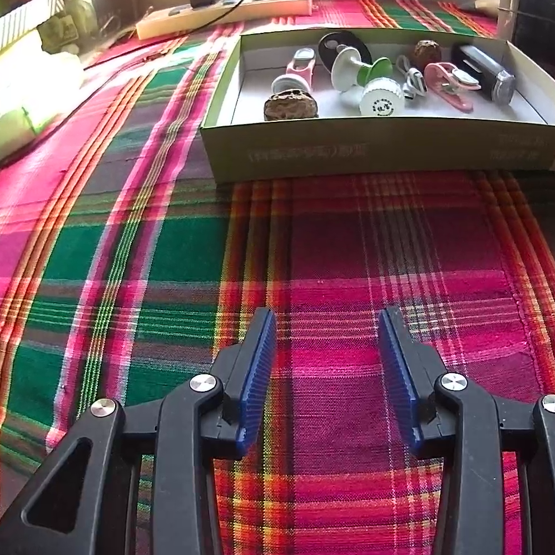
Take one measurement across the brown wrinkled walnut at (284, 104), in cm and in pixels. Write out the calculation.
Physical span ~ 2.8 cm
Edge pixels: (264, 106), (316, 102)
Span in pixels = sqrt((316 - 264)**2 + (106 - 102)**2) = 52 px
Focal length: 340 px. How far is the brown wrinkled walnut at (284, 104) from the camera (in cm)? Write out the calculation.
Distance = focal length * physical span / span in pixels = 340 * 2.8 / 52 = 18.3 cm
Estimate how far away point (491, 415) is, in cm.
6.3
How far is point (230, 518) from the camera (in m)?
0.080
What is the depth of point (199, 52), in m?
0.310
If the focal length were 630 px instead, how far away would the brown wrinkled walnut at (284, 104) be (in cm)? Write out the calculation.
Distance = focal length * physical span / span in pixels = 630 * 2.8 / 52 = 33.9 cm
